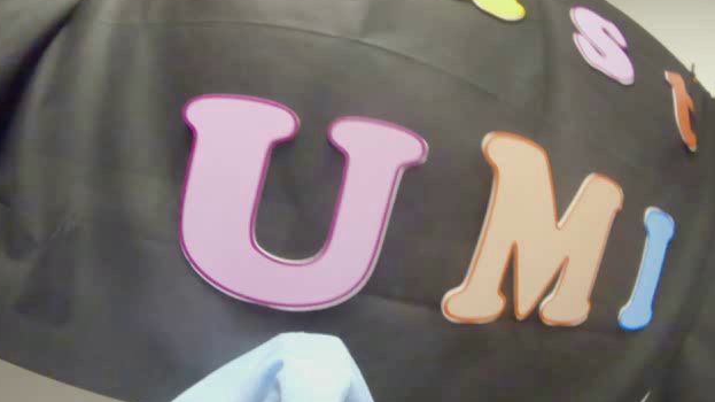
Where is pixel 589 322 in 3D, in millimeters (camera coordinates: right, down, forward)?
(436, 230, 566)

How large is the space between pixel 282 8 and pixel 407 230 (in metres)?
0.413

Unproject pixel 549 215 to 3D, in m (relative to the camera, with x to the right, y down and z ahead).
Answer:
(0.303, 0.014, 0.542)

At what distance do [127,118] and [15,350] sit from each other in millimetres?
473

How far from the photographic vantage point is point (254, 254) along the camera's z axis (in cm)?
46.3

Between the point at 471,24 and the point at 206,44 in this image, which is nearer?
the point at 206,44

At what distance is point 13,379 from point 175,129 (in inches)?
20.39

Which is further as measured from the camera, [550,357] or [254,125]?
[550,357]

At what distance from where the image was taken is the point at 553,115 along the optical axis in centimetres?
55.9

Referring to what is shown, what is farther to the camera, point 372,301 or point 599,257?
point 599,257

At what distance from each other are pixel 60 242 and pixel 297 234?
34.8 centimetres

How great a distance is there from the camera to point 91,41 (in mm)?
415

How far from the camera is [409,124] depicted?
0.504 metres

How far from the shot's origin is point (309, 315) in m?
0.472

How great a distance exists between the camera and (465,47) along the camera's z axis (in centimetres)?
53.6

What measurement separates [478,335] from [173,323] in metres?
0.446

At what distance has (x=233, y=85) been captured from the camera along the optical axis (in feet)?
1.534

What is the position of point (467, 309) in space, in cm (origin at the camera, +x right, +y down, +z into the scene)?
(16.4, 17.5, 51.1)

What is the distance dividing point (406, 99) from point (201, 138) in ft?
0.922

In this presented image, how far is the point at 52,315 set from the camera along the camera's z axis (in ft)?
1.308

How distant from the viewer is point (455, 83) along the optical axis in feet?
1.725
